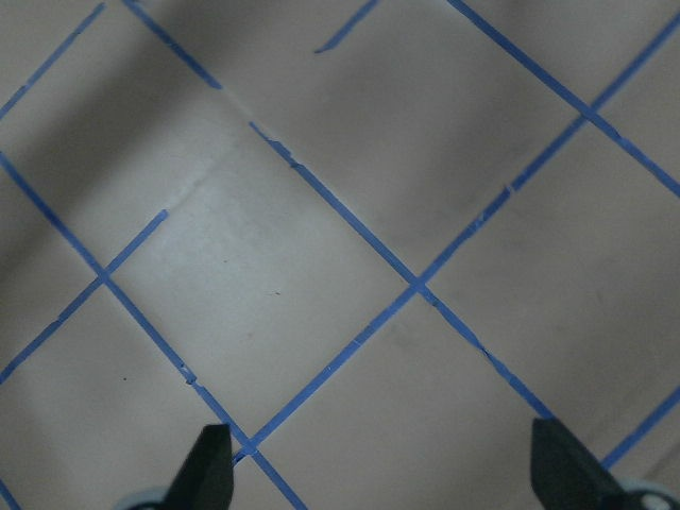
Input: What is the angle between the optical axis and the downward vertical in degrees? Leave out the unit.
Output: 10
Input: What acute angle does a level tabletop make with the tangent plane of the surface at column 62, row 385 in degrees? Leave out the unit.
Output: 0
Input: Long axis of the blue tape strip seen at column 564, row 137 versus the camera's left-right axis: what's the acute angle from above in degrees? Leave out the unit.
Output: 45
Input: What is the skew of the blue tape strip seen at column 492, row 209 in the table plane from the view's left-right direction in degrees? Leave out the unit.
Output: 45
